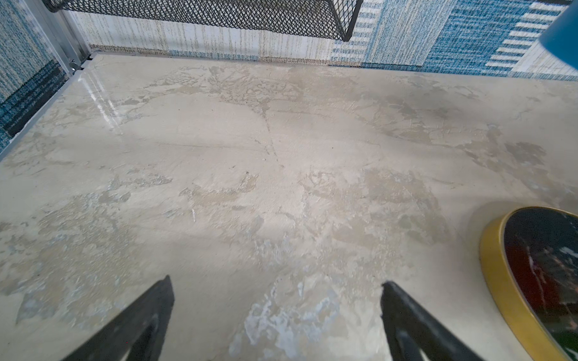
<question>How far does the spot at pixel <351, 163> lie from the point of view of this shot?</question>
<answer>0.247 meters</answer>
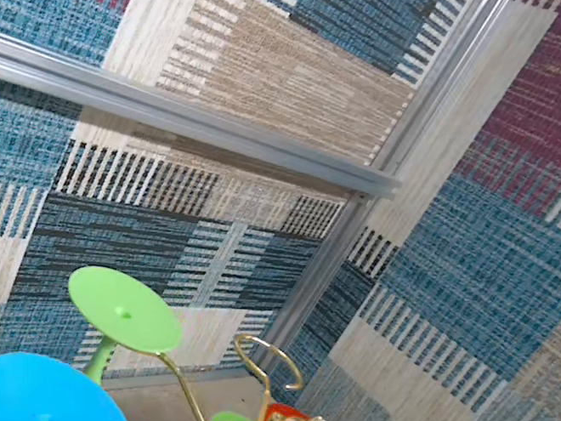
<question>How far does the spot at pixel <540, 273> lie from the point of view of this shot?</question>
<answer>0.895 meters</answer>
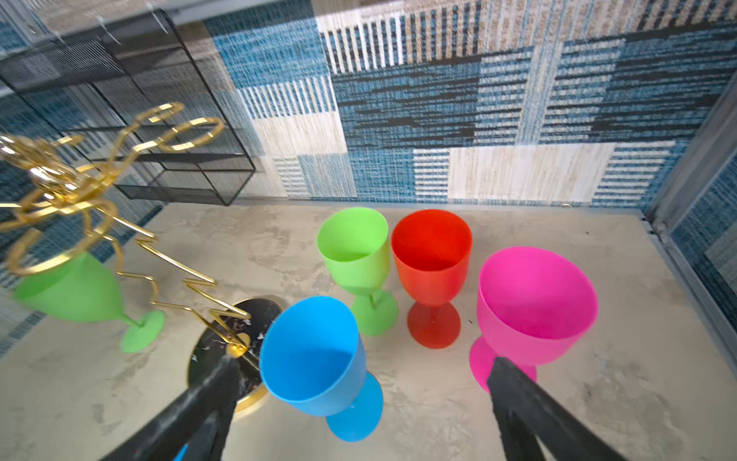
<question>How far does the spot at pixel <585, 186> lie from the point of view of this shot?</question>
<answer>0.470 meters</answer>
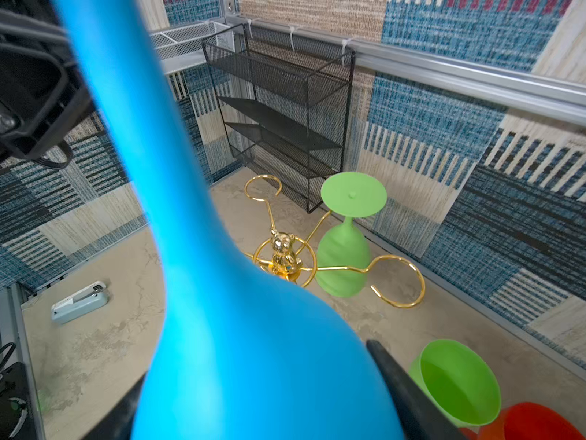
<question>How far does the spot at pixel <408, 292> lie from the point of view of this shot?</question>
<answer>0.557 meters</answer>
